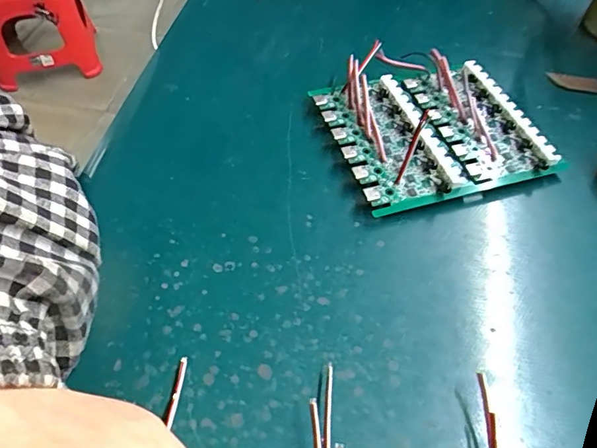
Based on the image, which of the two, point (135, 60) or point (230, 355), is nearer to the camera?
point (230, 355)

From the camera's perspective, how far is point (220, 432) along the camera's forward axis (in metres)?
0.19

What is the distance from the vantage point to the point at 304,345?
0.22 m

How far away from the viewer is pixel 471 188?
0.860ft

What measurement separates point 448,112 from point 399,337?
0.15m

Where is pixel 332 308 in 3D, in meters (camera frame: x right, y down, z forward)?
(0.016, 0.040, 0.226)

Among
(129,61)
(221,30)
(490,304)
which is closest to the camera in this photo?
(490,304)

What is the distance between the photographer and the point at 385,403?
201 mm

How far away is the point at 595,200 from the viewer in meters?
0.28

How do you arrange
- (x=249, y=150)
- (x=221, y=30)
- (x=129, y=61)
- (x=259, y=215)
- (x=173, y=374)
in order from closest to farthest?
(x=173, y=374)
(x=259, y=215)
(x=249, y=150)
(x=221, y=30)
(x=129, y=61)

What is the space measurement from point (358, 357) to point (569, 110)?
226mm

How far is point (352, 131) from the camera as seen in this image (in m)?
0.28

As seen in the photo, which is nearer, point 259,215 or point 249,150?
point 259,215

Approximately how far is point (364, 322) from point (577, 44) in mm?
291

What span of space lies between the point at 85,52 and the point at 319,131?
131.2 cm

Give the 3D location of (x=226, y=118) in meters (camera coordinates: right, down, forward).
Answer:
(-0.045, -0.066, 0.299)

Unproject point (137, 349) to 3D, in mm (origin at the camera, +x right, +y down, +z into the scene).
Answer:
(-71, 55, 211)

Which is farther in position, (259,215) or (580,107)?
(580,107)

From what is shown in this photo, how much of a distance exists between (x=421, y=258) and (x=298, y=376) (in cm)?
8.8

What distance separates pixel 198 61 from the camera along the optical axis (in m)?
0.34

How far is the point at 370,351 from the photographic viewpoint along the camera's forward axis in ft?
0.70

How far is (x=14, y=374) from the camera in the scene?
149mm
